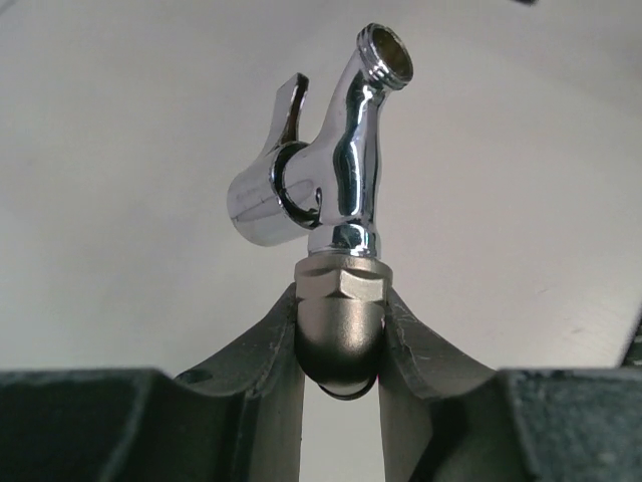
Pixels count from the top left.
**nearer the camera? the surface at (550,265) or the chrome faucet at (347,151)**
The chrome faucet at (347,151).

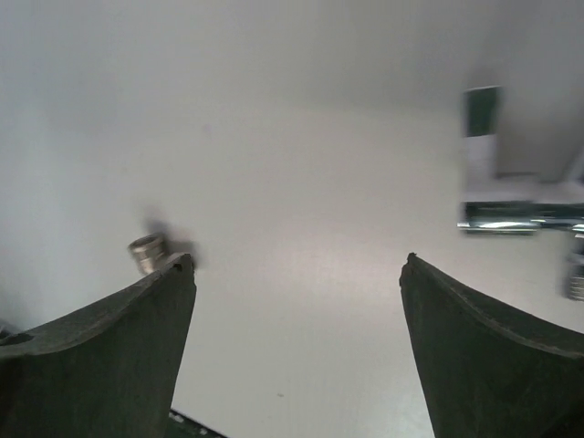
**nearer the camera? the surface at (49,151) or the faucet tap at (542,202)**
The faucet tap at (542,202).

